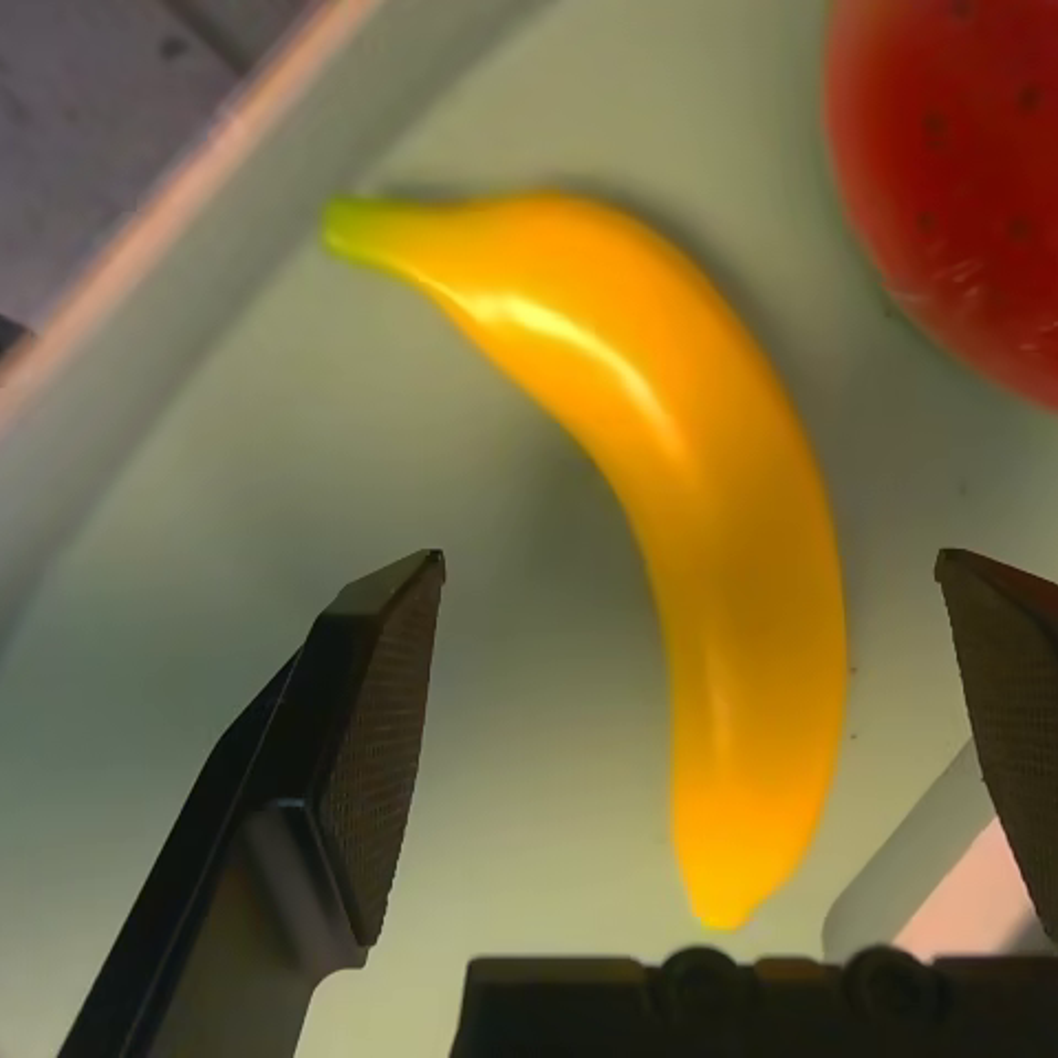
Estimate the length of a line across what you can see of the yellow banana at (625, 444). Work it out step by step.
True size: about 13.9 cm
Endpoints: (491, 199), (822, 804)
Size in pixels = sqrt((822 - 491)^2 + (804 - 199)^2) = 690 px
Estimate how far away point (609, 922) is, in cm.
19.1
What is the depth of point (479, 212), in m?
0.14
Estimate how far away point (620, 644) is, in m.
0.17
